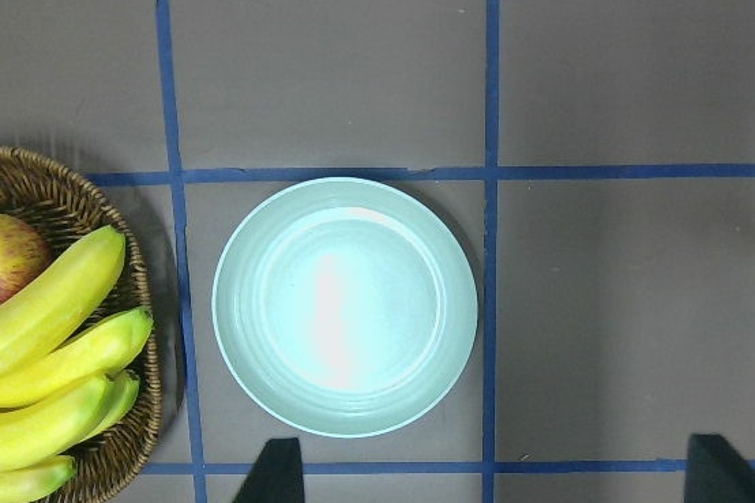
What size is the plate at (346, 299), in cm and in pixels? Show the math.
Real size ~ 19.9 cm
Opposite edges: (225, 248), (464, 367)
Size in the image = sqrt((464 - 225)**2 + (367 - 248)**2) = 267 px
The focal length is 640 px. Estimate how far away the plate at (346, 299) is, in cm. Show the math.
Distance from the camera = focal length * real size / size in the image = 640 * 19.9 / 267 = 47.7 cm
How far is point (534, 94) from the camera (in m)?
0.47
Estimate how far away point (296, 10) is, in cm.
46.2
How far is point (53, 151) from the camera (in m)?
0.48
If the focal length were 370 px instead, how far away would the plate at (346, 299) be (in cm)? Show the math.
Distance from the camera = focal length * real size / size in the image = 370 * 19.9 / 267 = 27.6 cm
